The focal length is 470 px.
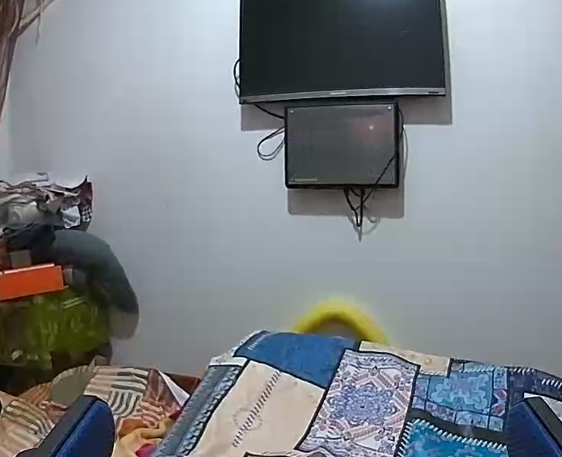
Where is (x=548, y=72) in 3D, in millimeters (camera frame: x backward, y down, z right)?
(-1378, -567, 918)

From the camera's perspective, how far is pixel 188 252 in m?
1.86

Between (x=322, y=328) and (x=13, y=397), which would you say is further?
(x=322, y=328)

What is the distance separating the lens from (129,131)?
1906 mm

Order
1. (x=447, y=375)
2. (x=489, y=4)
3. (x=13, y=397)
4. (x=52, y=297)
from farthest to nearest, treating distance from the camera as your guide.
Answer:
(x=52, y=297)
(x=489, y=4)
(x=13, y=397)
(x=447, y=375)

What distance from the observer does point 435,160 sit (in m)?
1.54

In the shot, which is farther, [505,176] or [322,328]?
[322,328]

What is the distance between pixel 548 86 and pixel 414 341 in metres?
1.05

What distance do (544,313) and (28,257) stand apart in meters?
1.92

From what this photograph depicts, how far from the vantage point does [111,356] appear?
203.2 centimetres

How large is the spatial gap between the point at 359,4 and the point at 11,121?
1.81m

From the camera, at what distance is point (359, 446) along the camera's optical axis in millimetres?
738

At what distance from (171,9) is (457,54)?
1174 mm

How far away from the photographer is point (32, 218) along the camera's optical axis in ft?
5.60

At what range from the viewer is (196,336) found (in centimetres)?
188.9

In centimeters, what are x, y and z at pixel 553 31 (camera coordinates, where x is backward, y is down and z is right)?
(-135.4, -73.0, 95.0)

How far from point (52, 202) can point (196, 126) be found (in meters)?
0.66

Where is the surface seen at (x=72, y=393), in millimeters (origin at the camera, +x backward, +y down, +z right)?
(-1186, 460, -607)

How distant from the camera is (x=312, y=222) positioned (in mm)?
1695

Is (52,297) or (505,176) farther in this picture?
(52,297)

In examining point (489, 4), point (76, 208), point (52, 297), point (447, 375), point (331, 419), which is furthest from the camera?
point (76, 208)

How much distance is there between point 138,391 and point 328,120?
3.462 ft

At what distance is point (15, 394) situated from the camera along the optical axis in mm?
1666
